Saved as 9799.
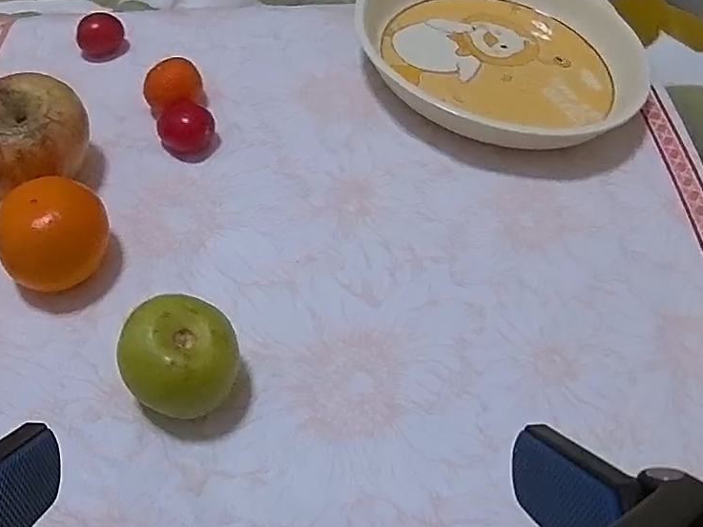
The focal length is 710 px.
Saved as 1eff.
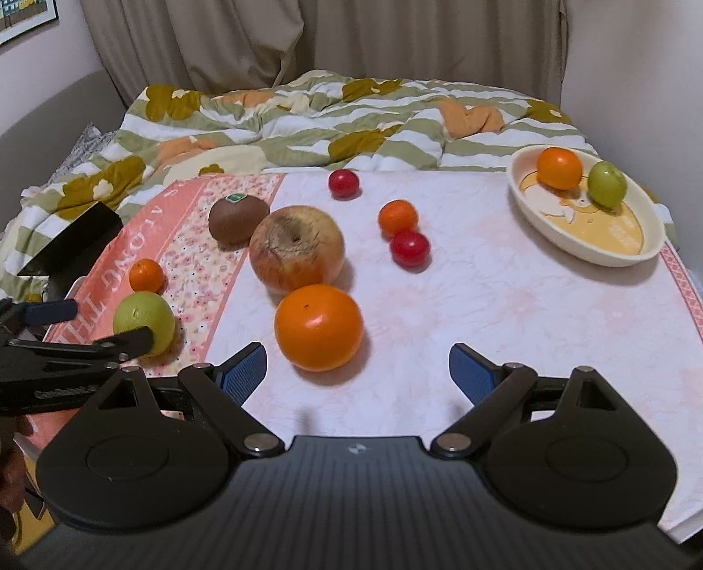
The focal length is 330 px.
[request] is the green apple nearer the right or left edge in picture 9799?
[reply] left
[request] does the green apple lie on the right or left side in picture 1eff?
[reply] right
